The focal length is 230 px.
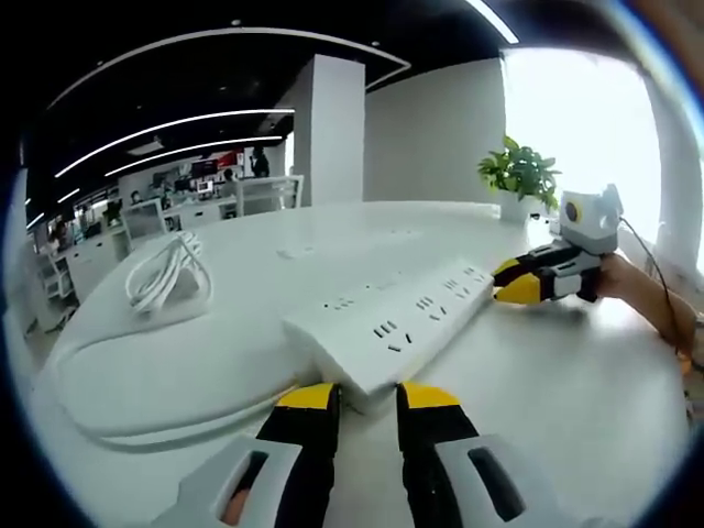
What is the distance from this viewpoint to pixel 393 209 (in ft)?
2.696

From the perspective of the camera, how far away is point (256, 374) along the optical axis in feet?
0.467

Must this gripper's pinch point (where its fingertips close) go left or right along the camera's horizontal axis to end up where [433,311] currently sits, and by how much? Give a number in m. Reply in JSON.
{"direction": "right", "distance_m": 0.055}

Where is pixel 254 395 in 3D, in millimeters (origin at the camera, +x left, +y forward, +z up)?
(70, 125, -77)

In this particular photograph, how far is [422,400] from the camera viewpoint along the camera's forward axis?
8.6 centimetres

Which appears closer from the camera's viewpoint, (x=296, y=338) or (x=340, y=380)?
(x=340, y=380)

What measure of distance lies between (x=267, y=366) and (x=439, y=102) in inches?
125.08

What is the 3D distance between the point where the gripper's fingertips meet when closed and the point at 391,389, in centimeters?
2.3

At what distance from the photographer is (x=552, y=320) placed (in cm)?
19.2

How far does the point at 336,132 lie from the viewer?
2682mm

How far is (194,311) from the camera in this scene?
7.88 inches

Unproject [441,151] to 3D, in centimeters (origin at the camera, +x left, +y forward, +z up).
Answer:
(-96.9, 242.2, 153.8)

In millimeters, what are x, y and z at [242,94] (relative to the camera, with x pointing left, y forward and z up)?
(2109, 2719, 3228)

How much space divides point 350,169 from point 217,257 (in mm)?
3031

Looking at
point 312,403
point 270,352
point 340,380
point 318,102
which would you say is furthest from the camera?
point 318,102

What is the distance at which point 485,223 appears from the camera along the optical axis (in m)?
0.687

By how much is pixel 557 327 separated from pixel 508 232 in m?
0.506

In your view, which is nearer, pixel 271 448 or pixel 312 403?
pixel 271 448

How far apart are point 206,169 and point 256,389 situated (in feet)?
18.138

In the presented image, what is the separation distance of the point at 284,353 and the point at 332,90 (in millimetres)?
3396

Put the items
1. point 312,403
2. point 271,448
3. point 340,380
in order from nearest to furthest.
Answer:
point 271,448 → point 312,403 → point 340,380

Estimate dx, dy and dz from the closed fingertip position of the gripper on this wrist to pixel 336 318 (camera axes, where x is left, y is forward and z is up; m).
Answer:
(0.012, 0.008, 0.027)

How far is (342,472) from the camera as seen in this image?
0.084m

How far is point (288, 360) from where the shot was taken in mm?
159

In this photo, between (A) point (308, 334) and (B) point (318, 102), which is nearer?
(A) point (308, 334)

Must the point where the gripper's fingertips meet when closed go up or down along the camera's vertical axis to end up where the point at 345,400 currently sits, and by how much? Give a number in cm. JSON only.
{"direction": "down", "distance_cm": 1.9}

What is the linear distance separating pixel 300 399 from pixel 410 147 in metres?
3.288
